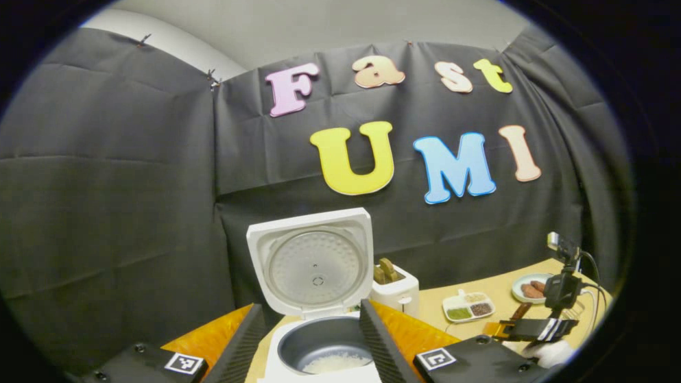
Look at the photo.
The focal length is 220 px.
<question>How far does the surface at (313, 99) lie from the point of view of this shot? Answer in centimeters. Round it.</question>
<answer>102 centimeters</answer>
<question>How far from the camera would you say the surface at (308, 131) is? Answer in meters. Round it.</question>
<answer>1.00 meters</answer>
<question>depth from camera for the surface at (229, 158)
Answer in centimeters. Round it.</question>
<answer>103 centimeters</answer>
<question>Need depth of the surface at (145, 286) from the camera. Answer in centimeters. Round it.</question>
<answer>47 centimeters</answer>
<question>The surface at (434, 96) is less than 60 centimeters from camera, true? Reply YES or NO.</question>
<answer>NO</answer>
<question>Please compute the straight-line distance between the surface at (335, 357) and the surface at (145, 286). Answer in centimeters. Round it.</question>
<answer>70 centimeters</answer>
